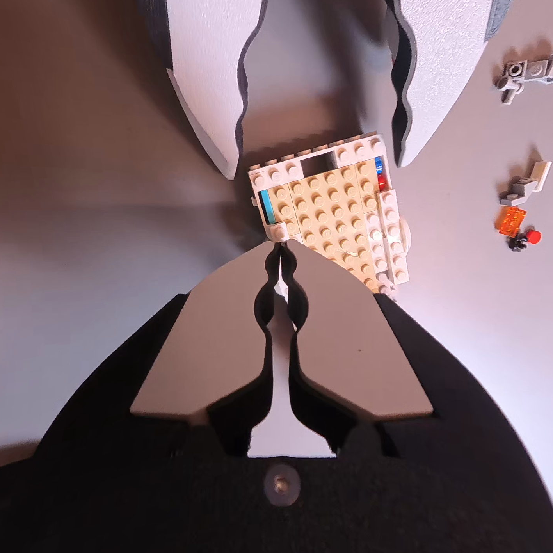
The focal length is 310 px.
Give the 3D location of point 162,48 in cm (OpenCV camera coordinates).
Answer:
(-3.6, -7.1, 9.6)

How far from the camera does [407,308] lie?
193 millimetres

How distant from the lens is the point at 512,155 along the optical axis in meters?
0.169

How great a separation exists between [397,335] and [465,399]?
0.020 m

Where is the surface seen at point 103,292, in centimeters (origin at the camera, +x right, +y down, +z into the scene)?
(-9.2, 0.8, 16.9)

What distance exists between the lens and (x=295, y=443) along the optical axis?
0.710ft

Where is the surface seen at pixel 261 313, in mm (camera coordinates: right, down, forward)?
(-5, 11, 98)

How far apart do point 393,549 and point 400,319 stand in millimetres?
53

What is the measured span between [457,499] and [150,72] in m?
0.177

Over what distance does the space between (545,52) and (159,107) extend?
196mm

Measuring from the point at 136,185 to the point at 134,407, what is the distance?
12.0 centimetres

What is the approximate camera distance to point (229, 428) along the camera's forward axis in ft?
0.234

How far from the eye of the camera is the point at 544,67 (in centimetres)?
14.9

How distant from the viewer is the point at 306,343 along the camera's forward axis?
8.0 centimetres

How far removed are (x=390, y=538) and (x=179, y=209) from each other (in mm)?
150

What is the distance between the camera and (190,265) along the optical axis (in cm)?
17.0

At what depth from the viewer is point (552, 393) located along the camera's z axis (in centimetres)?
22.9

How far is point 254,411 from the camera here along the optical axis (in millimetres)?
74
